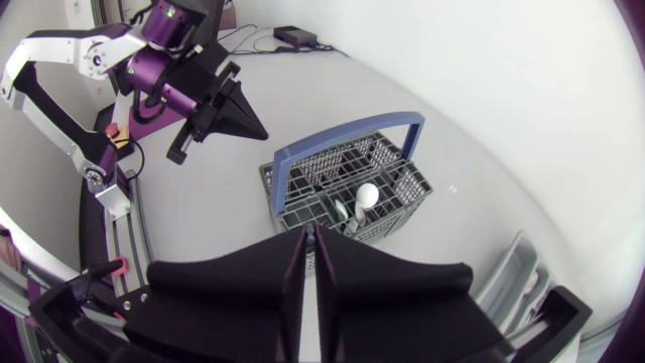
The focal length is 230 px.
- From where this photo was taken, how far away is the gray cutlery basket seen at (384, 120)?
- I'd say 247mm.
